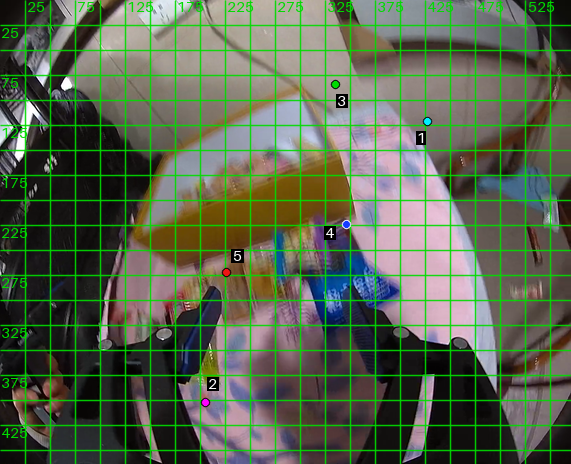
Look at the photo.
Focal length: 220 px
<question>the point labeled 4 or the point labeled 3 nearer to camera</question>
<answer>point labeled 4</answer>
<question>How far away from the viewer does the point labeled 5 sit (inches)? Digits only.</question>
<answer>11.6</answer>
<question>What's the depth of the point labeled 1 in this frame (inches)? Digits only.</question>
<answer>17.4</answer>
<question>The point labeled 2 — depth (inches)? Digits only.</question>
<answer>9.2</answer>
